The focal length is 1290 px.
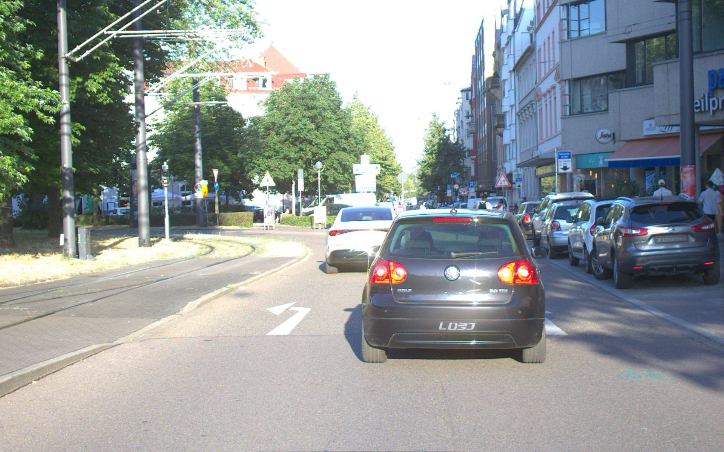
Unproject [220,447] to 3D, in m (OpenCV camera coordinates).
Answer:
(-0.89, 1.45, 8.30)

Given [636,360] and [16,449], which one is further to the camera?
[636,360]

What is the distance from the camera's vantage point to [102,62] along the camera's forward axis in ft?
123

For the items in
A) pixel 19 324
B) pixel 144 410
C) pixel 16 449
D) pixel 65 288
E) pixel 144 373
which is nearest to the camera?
pixel 16 449

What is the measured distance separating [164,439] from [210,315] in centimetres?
948

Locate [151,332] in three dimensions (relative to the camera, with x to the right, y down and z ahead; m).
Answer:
(-2.56, 1.36, 15.87)

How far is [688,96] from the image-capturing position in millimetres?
39890

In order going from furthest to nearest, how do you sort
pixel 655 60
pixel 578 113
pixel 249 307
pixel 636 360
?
pixel 578 113 → pixel 655 60 → pixel 249 307 → pixel 636 360

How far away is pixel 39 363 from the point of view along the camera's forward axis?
1197cm

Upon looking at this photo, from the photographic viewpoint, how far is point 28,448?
27.3 feet

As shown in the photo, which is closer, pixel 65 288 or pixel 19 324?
pixel 19 324

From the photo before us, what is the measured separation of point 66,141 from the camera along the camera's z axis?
36370mm

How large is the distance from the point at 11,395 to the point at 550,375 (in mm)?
4635

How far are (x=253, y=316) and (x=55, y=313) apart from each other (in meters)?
2.79

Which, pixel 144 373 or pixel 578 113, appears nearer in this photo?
pixel 144 373

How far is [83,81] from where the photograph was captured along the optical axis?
3613 cm

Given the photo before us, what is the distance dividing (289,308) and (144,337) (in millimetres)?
4120

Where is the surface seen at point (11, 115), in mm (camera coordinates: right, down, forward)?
(-6826, -2076, 25356)

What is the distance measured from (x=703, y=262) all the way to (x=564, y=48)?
2154 inches

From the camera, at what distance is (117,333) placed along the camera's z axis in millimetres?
15693

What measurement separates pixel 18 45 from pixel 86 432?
23240 mm

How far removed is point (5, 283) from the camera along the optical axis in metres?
24.0

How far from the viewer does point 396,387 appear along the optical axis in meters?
11.0
